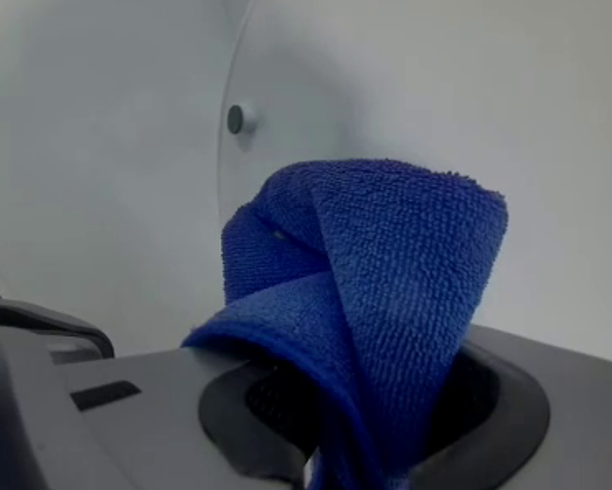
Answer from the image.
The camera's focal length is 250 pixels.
Input: depth from camera for the spot at pixel (386, 281)
Report lengths in centimetres.
Output: 7.2 centimeters
Input: If I'm looking through this camera, how far away is the spot at pixel (230, 355)? Report lengths in centimetres.
Output: 7.5 centimeters
Input: how far away is the spot at pixel (409, 248) from the camera in this shot
Report lengths in centimetres.
Output: 7.0 centimeters
Input: What is the Euclidean distance between the spot at pixel (386, 281) and the spot at pixel (404, 304)? Report lengths in centimetres.
Output: 0.9 centimeters
Input: Distance between the spot at pixel (428, 302) and the spot at pixel (409, 248) please
Report lengths in centimetres.
Output: 1.7 centimeters
